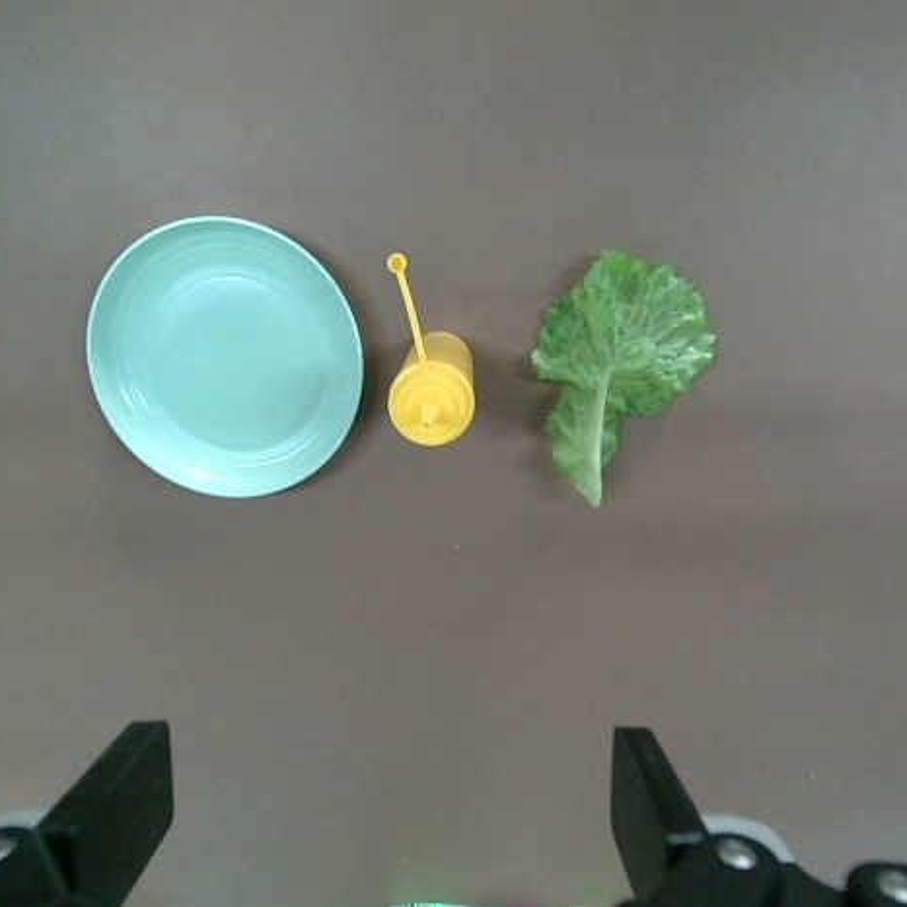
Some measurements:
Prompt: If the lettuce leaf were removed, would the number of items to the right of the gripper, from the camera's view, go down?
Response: yes

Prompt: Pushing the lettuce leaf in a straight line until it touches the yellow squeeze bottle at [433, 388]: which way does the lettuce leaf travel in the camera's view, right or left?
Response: left

